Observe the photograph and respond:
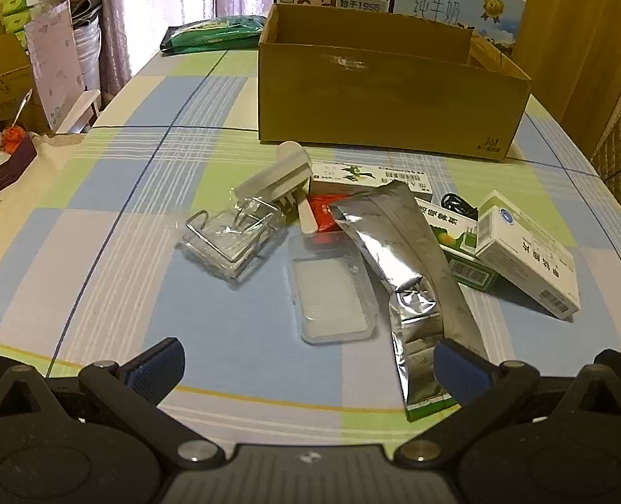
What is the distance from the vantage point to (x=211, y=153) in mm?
432

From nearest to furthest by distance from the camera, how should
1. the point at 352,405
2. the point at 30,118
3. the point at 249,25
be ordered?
the point at 352,405 < the point at 249,25 < the point at 30,118

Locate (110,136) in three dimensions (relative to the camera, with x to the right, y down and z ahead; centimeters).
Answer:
(-27.1, -15.7, 44.9)

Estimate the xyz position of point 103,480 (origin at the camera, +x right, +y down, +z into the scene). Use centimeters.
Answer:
(-3.3, 3.7, 4.7)

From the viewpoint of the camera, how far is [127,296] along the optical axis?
28.5 cm

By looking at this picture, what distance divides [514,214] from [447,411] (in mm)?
180

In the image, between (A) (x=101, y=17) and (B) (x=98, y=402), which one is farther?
(A) (x=101, y=17)

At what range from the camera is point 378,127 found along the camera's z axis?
0.437m

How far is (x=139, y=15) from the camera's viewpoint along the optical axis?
131.4 centimetres

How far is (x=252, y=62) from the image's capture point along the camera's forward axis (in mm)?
630

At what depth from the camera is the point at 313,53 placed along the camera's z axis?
36.3 centimetres

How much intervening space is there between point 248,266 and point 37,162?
0.910m

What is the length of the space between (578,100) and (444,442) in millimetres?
1194

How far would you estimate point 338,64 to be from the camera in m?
0.373

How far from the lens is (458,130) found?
0.438 meters

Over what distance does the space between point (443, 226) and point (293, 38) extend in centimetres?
40.3

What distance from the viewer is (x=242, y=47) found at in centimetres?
66.7

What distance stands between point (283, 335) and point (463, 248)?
6.56 inches

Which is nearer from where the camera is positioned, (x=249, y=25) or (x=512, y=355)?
(x=512, y=355)

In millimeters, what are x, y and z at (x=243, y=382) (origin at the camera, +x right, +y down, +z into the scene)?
(-47, 90, 250)

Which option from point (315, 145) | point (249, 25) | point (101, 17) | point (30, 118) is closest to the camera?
point (315, 145)

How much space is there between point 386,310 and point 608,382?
233 millimetres
